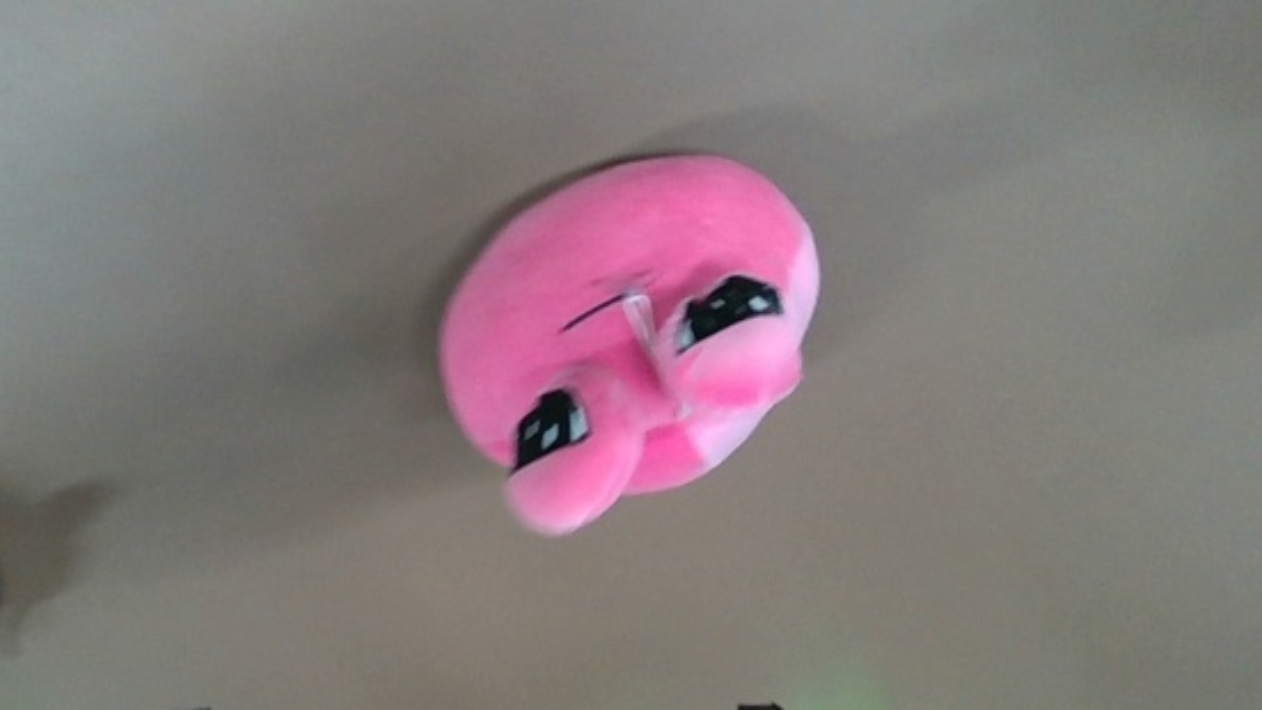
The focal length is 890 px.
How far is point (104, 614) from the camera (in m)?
0.636
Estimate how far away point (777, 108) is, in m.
0.445
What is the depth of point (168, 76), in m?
0.443
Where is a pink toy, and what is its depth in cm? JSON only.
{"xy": [624, 335], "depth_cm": 35.8}
